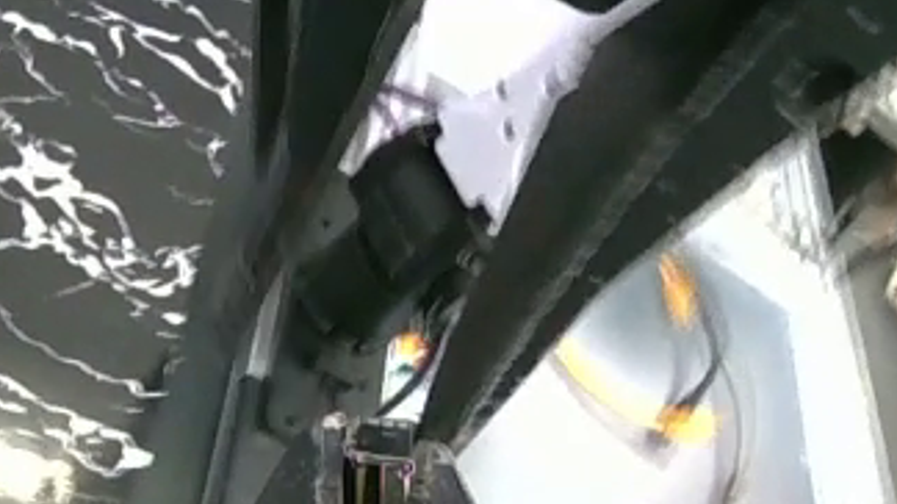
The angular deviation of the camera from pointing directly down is 52°.
